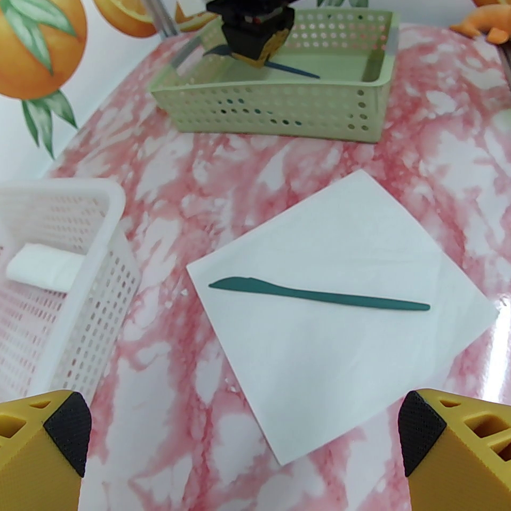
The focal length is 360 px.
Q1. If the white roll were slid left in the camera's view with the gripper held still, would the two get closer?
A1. No.

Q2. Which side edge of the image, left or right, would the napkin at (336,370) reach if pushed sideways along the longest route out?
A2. Left.

